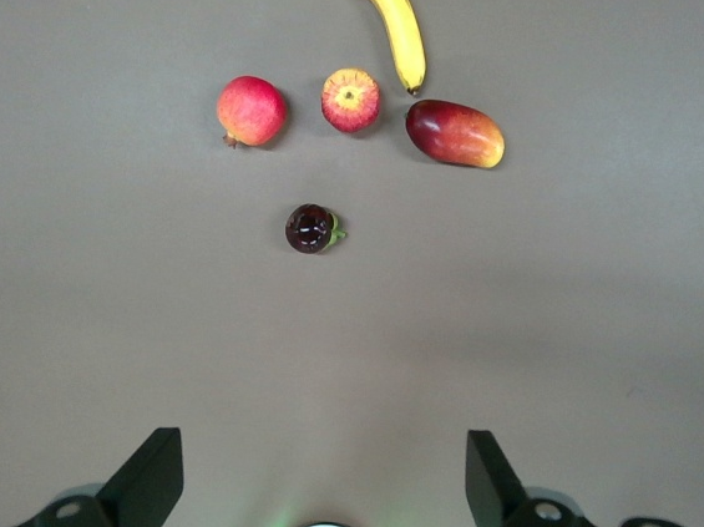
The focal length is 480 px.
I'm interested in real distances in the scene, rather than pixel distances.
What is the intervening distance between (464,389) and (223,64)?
535 mm

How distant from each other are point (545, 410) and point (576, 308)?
15.0 cm

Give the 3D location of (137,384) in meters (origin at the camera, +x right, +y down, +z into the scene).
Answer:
(-0.311, 0.175, 0.695)

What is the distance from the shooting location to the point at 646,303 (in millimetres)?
629

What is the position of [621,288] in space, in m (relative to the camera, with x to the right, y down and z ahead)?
(0.353, 0.033, 0.628)

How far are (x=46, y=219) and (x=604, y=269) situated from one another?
754 millimetres

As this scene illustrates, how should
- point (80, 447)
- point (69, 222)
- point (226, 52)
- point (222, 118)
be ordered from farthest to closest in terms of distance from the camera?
point (80, 447)
point (69, 222)
point (226, 52)
point (222, 118)

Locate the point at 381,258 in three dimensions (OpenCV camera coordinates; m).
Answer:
(0.040, -0.006, 0.642)

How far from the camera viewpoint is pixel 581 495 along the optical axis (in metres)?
0.68

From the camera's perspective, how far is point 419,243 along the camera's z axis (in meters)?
0.64

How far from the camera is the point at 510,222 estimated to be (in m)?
0.62

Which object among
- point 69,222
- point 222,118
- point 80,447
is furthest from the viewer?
point 80,447

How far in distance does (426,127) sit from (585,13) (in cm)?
24.0

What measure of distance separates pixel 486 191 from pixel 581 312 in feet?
0.68

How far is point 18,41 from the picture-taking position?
62.5cm

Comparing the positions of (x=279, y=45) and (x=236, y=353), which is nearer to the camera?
(x=279, y=45)

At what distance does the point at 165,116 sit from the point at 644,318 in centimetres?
68.4

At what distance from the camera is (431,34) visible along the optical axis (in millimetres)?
593

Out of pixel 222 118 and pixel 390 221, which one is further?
pixel 390 221

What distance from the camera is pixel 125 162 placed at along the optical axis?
64.3cm

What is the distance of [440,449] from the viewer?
0.68 meters

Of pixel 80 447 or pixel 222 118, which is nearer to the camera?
pixel 222 118

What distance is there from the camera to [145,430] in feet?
2.32
